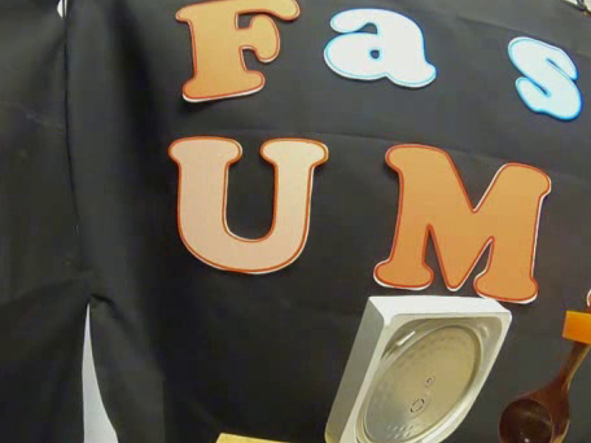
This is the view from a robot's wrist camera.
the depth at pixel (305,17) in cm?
82.0 centimetres
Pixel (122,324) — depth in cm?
87.4 centimetres
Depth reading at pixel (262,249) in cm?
80.6 centimetres
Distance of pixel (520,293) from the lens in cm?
73.3 centimetres
